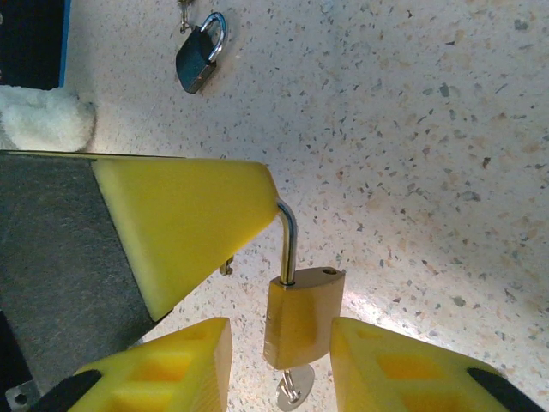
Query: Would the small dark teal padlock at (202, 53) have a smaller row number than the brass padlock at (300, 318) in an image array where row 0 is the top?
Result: Yes
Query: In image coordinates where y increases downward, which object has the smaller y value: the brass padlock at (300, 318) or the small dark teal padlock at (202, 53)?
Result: The small dark teal padlock
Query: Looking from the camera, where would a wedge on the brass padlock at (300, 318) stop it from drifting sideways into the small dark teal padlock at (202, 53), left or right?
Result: Left
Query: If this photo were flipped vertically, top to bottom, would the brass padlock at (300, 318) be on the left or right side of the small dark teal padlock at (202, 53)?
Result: Right
